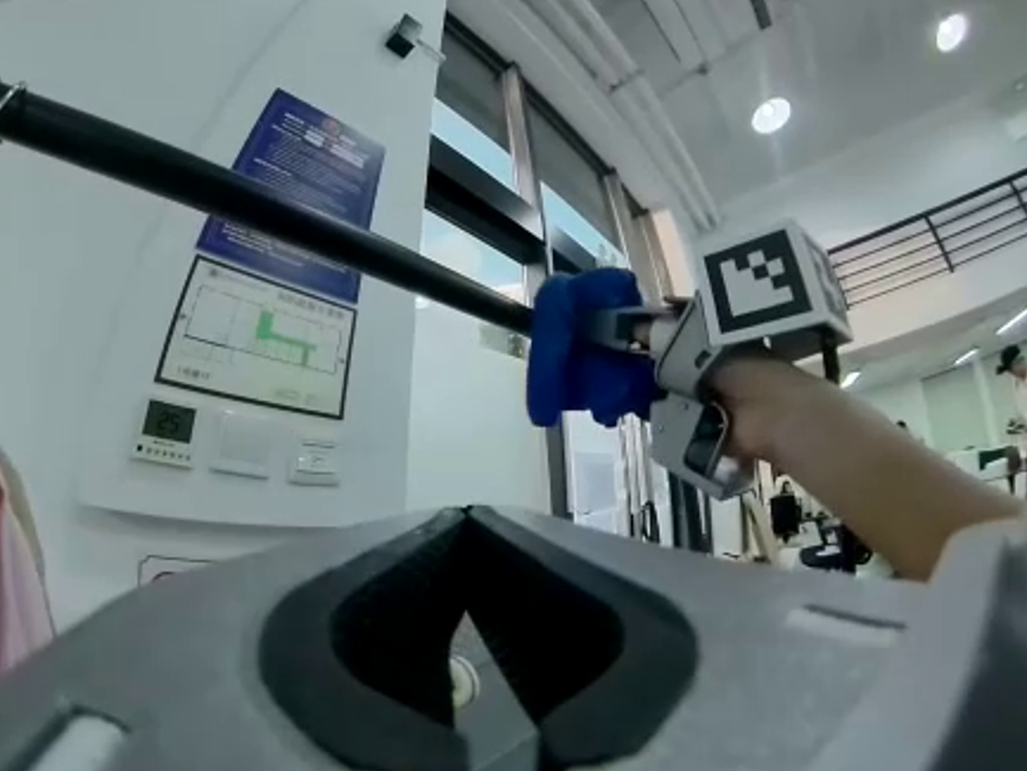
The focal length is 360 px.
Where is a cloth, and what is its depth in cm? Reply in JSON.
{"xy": [579, 347], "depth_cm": 28.6}
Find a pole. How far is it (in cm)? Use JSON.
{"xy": [257, 209], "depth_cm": 15.7}
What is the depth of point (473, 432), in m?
1.24
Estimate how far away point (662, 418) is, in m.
0.22
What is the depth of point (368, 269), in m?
0.20
